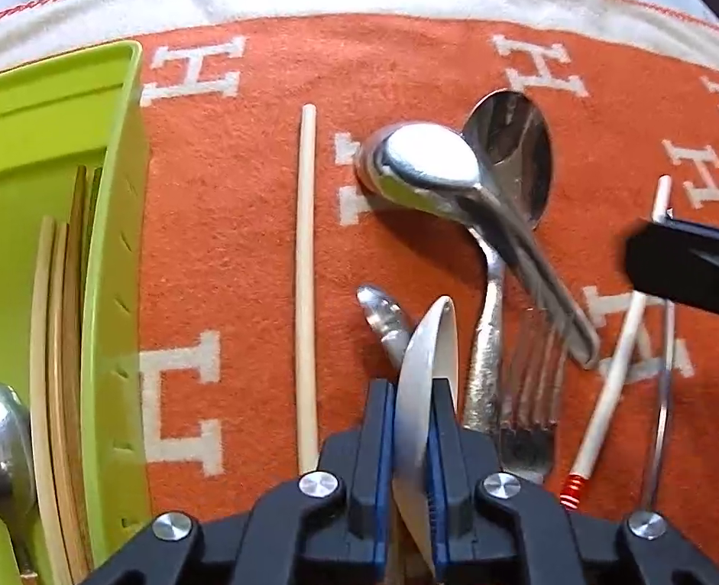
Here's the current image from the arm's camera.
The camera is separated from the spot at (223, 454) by 12.9 cm.
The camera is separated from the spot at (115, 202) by 11.7 cm.
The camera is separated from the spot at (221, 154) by 17.3 cm.
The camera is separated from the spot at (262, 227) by 16.1 cm.
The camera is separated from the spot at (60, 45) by 19.6 cm.
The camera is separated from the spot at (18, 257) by 14.5 cm.
